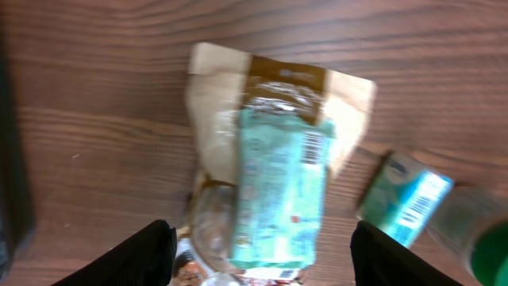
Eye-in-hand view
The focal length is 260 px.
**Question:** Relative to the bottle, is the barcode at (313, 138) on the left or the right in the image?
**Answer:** left

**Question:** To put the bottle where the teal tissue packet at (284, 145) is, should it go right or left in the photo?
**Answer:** left

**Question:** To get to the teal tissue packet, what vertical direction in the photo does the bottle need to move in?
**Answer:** up

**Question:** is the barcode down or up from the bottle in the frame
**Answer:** up

